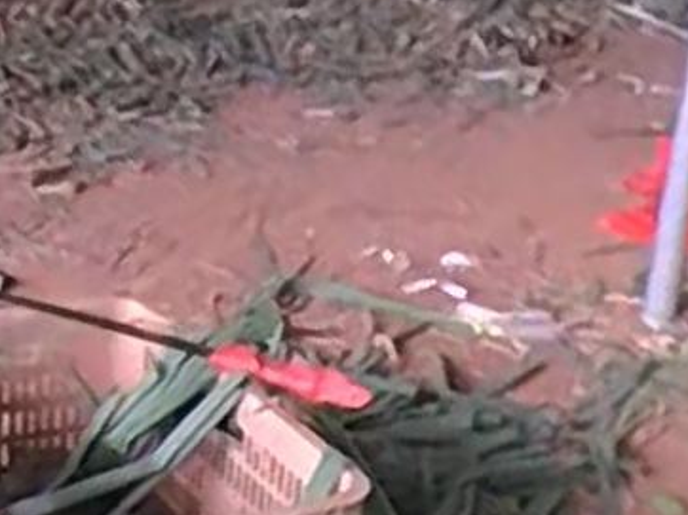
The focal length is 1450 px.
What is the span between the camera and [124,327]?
171.0 centimetres

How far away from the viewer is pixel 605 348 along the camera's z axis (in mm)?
2598

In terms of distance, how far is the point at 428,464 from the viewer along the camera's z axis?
1912mm

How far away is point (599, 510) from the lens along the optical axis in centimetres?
193.0

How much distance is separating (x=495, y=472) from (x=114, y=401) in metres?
0.575

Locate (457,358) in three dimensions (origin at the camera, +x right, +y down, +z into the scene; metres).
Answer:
(0.186, 0.168, 2.454)

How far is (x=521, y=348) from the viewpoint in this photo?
253.6cm

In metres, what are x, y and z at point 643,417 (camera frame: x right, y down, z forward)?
(0.455, 0.246, 2.290)

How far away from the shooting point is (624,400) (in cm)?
235.1

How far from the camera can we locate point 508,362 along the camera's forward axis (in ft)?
8.101

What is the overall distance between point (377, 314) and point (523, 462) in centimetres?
66.5

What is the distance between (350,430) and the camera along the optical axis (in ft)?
6.725

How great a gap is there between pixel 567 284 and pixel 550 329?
1.007 feet

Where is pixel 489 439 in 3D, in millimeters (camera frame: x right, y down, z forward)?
(201, 255, 2059)

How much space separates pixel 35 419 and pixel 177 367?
0.881ft

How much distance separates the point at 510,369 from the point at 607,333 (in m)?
0.320

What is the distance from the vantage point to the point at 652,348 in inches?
102.59

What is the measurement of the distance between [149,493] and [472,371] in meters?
0.927
